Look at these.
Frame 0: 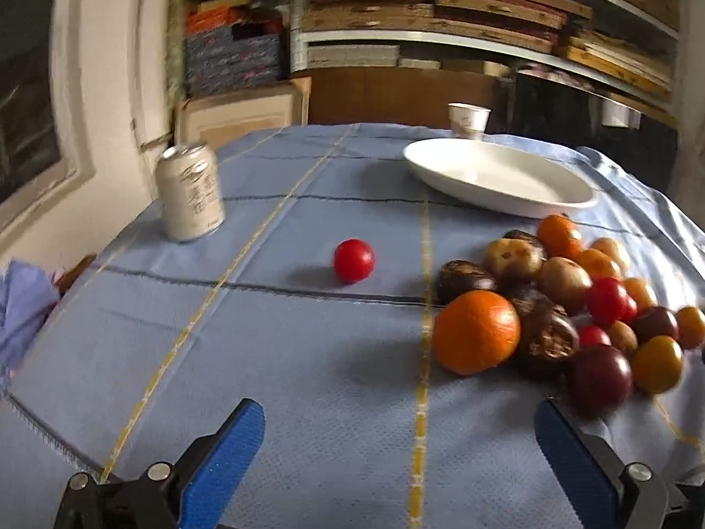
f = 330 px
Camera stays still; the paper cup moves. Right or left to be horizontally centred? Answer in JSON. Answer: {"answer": "left"}
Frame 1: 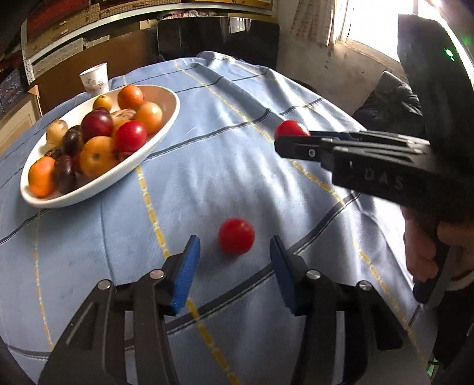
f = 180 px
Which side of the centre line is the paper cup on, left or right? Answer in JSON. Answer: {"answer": "left"}
